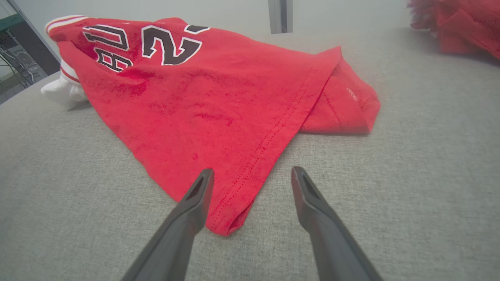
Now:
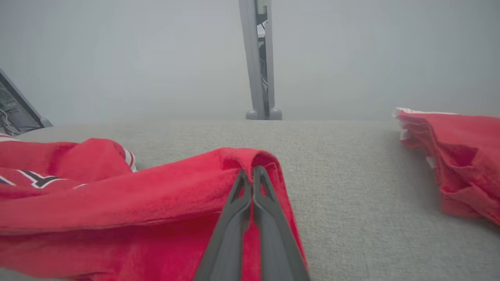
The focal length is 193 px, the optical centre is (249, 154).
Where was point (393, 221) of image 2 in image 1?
[403, 57]
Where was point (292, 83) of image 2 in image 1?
[310, 16]
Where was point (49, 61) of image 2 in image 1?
[75, 11]
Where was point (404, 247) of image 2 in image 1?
[411, 66]
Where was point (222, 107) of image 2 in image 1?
hidden
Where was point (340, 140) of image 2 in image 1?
[359, 31]
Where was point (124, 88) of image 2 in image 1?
hidden
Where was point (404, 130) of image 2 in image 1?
[413, 14]
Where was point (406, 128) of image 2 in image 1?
[415, 11]
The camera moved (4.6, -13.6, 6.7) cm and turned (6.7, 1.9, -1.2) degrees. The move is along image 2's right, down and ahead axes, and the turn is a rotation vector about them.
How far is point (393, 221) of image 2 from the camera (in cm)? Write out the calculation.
Match in image 1: (403, 57)
Lens distortion: too large to triangulate
Depth by eye ≈ 15.8 cm
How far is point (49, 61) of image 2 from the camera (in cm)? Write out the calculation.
Match in image 1: (75, 11)
Lens distortion: too large to triangulate
Depth by eye ≈ 63.7 cm
